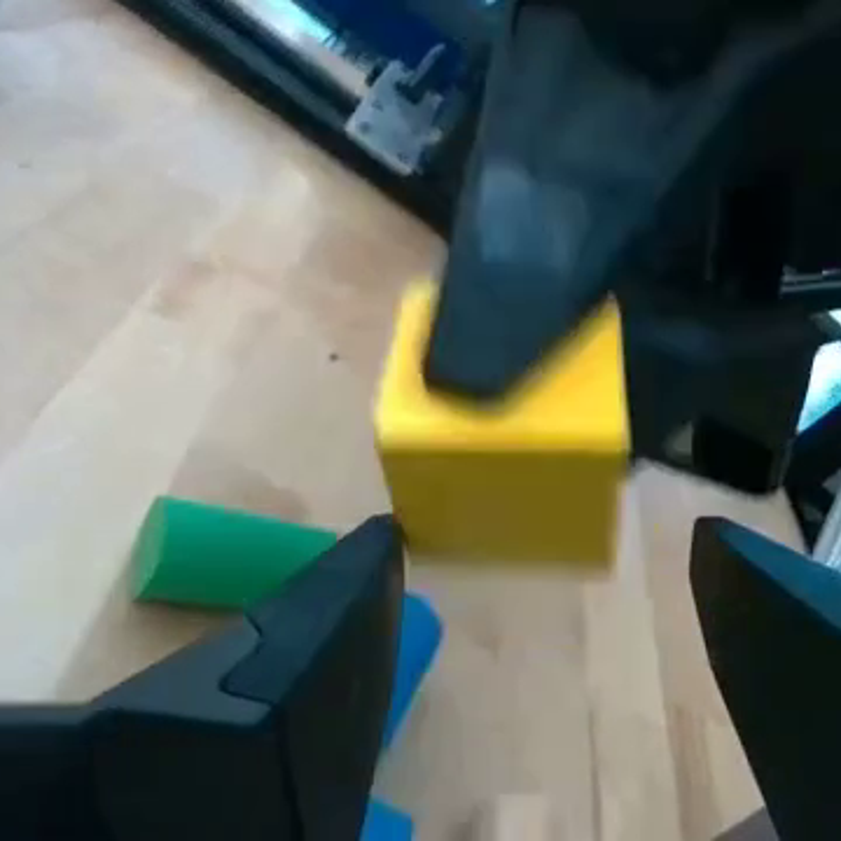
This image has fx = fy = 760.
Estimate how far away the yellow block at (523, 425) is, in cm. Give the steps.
Actual size ≈ 3.0 cm
Edges: (374, 417), (626, 431)
Apparent size = √((626 - 374)² + (431 - 417)²) = 252 px
Distance from the camera = focal length · actual size / apparent size = 760 · 3.0 / 252 = 9.0 cm
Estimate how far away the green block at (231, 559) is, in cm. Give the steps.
Actual size ≈ 2.8 cm
Edges: (223, 606), (241, 512)
Apparent size = √((241 - 223)² + (606 - 512)²) = 96 px
Distance from the camera = focal length · actual size / apparent size = 760 · 2.8 / 96 = 22.2 cm
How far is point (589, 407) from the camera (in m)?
0.088
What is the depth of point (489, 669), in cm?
29.4
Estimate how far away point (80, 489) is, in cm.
23.4
